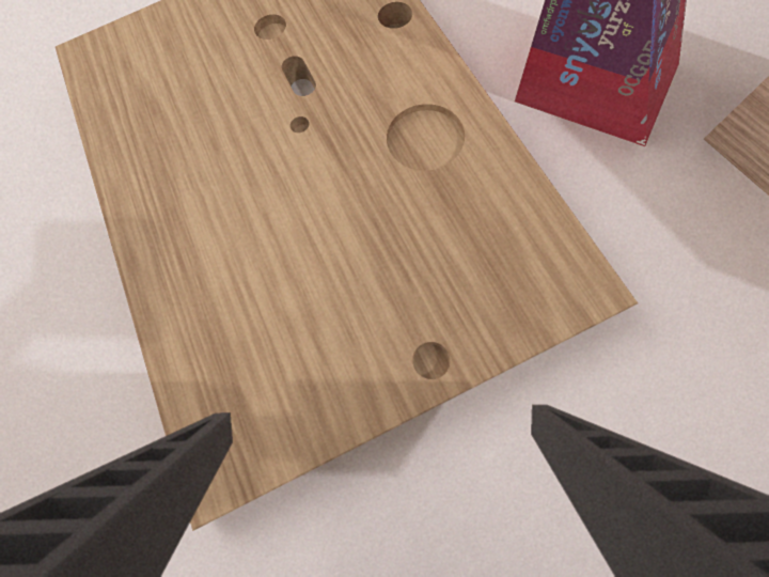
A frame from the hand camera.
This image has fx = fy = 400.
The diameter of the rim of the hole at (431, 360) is 12mm.
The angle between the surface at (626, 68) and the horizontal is 90°.
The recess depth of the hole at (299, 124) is 5mm.
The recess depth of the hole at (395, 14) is 10mm.
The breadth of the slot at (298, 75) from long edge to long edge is 10mm.
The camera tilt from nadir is 18°.
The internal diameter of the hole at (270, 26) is 14mm.
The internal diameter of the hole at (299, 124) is 8mm.
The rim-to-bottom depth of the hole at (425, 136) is 3mm.
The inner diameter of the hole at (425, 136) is 29mm.
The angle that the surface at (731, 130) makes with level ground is 90°.
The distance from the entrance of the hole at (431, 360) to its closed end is 5mm.
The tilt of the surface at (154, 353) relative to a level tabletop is 0°.
